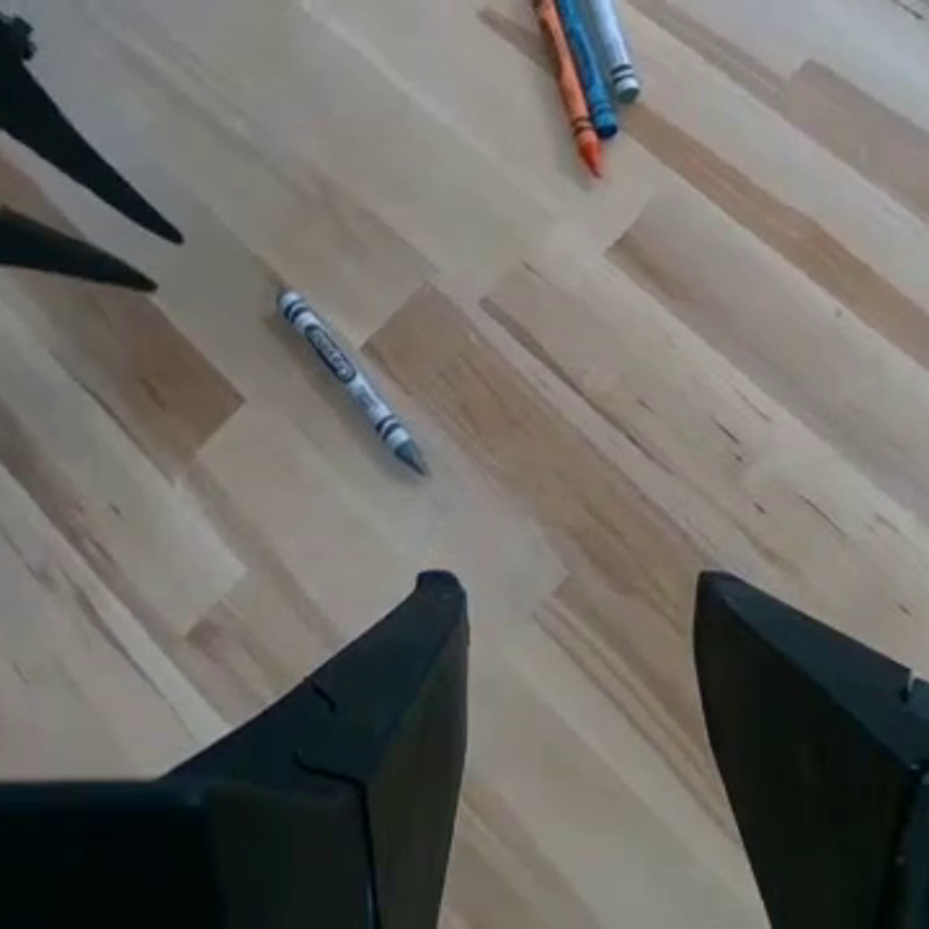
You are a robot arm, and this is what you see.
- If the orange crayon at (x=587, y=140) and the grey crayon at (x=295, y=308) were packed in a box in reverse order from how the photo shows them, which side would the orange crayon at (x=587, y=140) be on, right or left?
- Left.
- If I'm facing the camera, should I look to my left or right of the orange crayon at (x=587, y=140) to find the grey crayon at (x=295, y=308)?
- Right.
